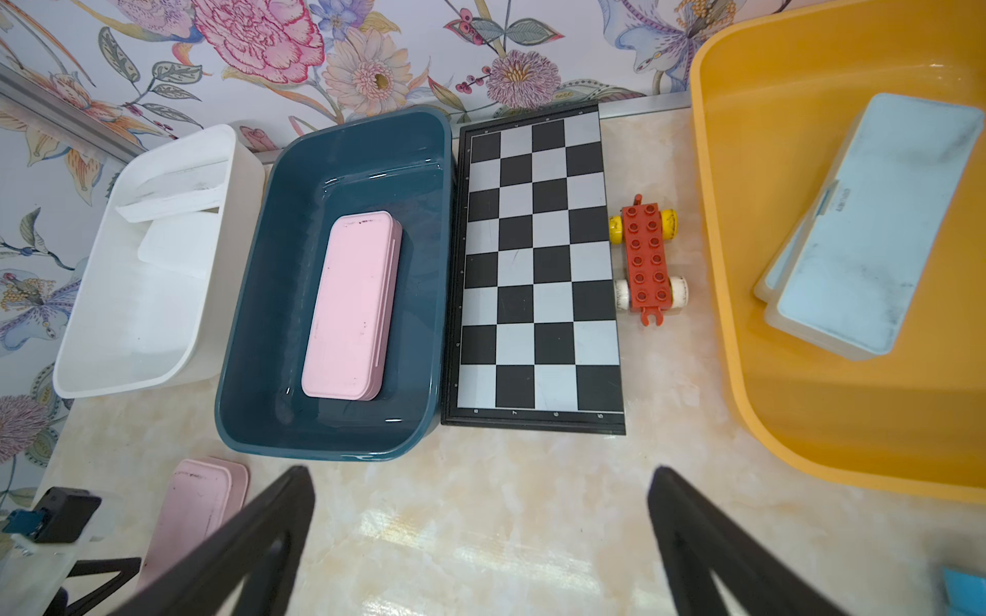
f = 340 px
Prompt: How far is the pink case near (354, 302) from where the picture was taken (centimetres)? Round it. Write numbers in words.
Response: Thirty-eight centimetres

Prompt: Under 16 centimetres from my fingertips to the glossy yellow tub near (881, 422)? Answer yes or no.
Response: No

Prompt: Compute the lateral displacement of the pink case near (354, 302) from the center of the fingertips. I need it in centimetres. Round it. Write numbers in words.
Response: Fourteen centimetres to the left

